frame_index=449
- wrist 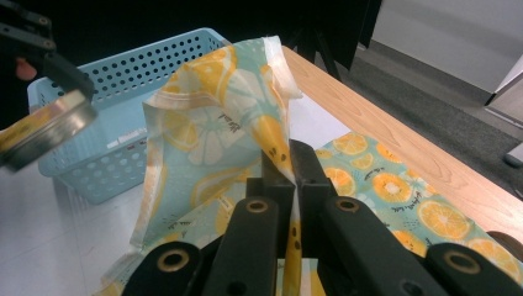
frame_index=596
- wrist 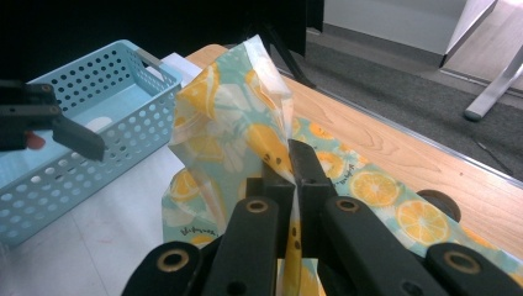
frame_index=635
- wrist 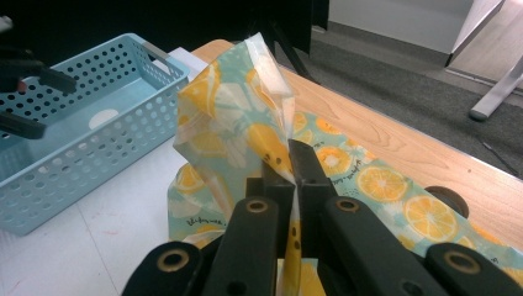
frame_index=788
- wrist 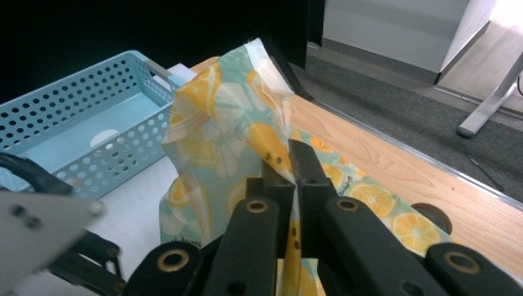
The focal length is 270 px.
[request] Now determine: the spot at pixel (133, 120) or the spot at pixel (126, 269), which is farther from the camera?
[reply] Looks like the spot at pixel (133, 120).
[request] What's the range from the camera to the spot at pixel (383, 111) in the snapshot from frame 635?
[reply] It's roughly 123.8cm from the lens.
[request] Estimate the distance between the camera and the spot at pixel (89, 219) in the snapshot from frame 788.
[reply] I'd say 12.5cm.
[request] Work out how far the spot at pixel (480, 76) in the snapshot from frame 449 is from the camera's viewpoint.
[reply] 133.4cm or so.
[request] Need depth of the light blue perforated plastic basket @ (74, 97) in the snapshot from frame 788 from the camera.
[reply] 45.4cm or so.
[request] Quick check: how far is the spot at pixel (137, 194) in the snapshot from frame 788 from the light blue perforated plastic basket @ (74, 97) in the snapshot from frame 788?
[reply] My estimate is 22.7cm.
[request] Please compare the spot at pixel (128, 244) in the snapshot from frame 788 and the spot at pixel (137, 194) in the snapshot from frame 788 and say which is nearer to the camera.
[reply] The spot at pixel (128, 244) in the snapshot from frame 788, by the look of it.
